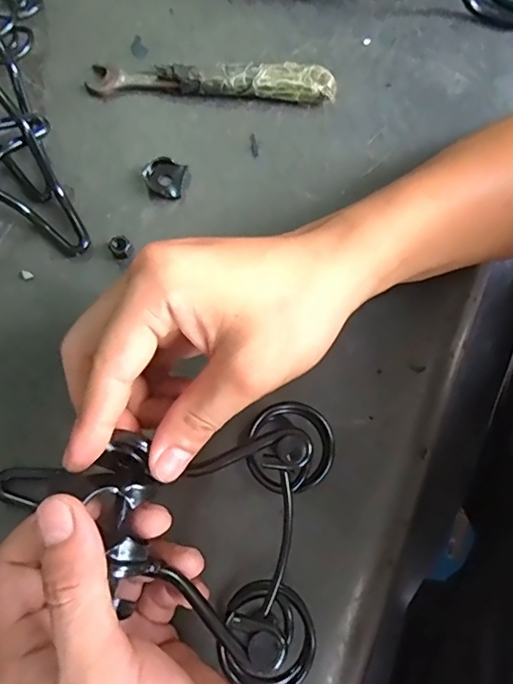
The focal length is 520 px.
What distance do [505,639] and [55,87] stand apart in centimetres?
53.2

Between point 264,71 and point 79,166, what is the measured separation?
0.140 metres

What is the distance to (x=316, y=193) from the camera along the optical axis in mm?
340

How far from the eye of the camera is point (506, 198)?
0.260m

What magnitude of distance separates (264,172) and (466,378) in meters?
0.210

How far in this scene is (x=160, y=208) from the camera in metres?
0.338

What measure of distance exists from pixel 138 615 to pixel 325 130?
312 millimetres

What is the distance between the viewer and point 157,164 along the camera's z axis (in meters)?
0.337

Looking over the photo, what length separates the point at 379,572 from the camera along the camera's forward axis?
0.280 metres

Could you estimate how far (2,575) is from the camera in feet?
0.712

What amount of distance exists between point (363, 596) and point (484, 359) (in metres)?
0.205

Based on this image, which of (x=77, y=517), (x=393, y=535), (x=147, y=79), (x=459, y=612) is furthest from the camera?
(x=459, y=612)

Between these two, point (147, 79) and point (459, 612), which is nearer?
point (147, 79)

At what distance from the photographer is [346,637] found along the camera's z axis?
266mm

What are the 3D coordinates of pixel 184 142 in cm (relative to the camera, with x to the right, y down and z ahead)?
(-4.8, -13.5, 35.0)

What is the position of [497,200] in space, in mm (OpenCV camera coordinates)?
(120, -70, 259)

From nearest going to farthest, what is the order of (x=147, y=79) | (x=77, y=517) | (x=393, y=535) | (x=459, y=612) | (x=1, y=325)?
1. (x=77, y=517)
2. (x=393, y=535)
3. (x=1, y=325)
4. (x=147, y=79)
5. (x=459, y=612)

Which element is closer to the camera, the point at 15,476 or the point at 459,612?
the point at 15,476

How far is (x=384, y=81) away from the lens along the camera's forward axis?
36.3 centimetres

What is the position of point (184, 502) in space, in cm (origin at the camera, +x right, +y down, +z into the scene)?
(-4.0, 9.0, 29.0)

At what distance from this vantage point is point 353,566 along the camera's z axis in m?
0.279

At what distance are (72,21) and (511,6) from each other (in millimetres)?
318

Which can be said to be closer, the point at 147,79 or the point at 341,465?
the point at 341,465
